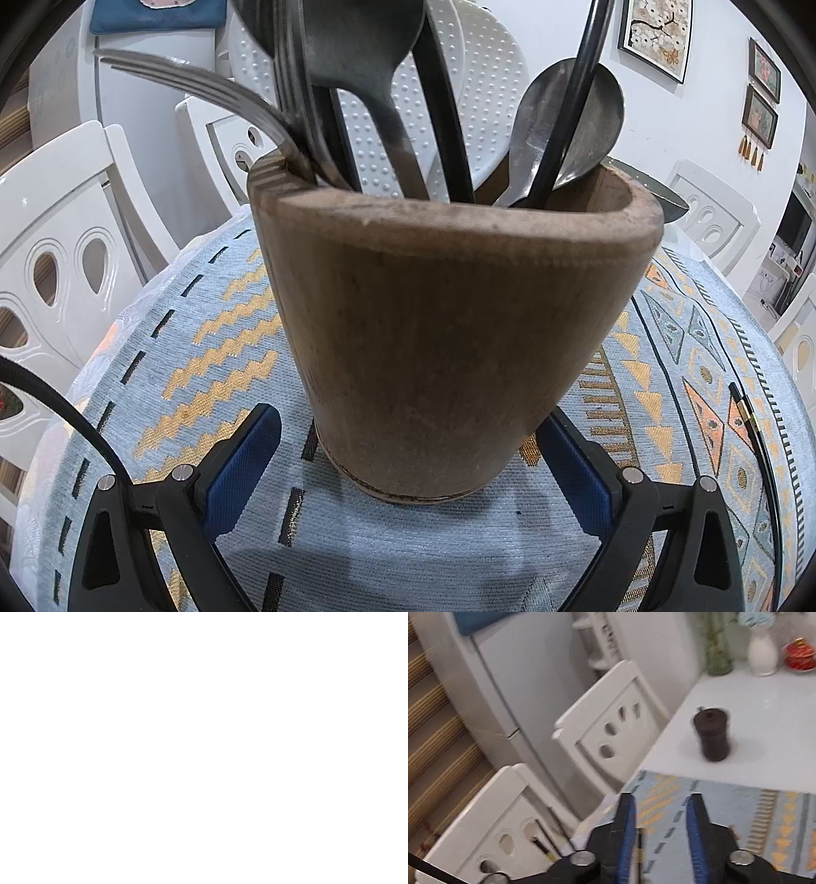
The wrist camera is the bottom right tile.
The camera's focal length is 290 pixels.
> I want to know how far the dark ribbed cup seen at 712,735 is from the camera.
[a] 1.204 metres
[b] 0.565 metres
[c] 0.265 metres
b
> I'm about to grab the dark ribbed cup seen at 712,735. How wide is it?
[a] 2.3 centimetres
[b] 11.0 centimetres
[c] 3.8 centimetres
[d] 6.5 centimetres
d
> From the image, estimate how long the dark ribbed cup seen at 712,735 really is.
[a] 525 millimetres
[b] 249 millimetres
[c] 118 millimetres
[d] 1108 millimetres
c
